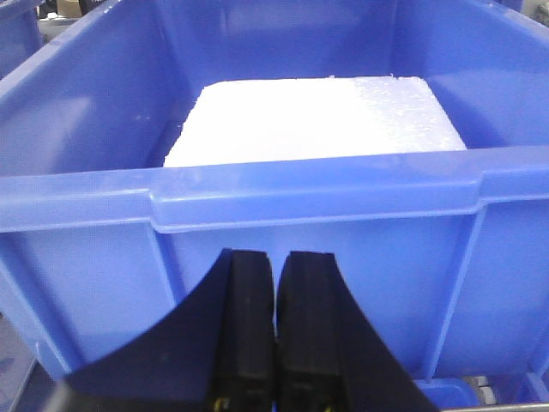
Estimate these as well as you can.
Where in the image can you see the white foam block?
(x=313, y=116)
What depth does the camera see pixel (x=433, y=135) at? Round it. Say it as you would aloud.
thirty-six centimetres
